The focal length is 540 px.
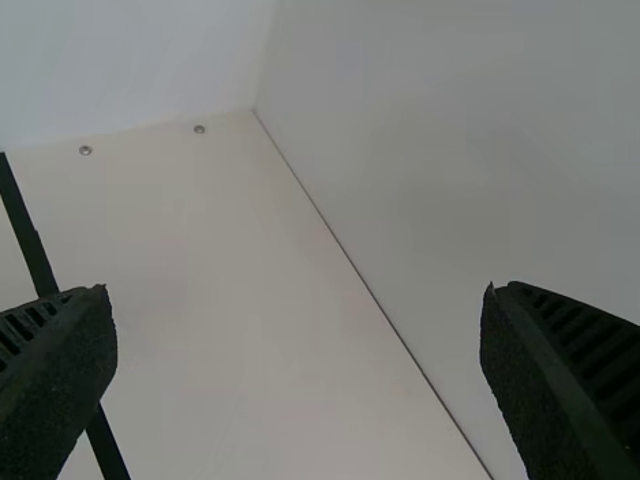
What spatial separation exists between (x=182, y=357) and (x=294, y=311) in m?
0.127

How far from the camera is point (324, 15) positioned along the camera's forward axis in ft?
1.847

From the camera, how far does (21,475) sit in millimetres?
78

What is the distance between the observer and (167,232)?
59.5cm

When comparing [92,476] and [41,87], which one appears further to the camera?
[41,87]

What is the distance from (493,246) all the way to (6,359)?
16.27 inches

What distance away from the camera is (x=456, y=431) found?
543 millimetres

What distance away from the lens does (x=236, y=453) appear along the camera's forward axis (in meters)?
0.475

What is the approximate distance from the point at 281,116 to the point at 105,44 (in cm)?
21.8

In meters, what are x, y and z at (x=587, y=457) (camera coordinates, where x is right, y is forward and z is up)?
(0.035, 0.067, -0.028)

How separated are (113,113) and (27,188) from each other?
130 mm

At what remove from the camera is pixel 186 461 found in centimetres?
46.0

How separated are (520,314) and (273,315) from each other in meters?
0.484

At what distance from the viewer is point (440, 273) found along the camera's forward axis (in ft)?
1.691

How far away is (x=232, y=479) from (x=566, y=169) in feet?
1.215

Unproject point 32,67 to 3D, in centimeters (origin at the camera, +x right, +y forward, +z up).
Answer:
(-28.5, 54.4, 17.1)

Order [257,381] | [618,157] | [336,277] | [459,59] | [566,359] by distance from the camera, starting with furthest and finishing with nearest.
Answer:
[336,277] > [257,381] > [459,59] > [618,157] > [566,359]

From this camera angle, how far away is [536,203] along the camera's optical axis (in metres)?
0.402

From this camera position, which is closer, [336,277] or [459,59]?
[459,59]

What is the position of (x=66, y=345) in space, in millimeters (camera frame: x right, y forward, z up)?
(-44, 94, -18)

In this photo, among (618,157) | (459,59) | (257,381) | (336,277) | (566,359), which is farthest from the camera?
(336,277)

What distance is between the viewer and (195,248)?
0.592m

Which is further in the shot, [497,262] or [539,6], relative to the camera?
[497,262]
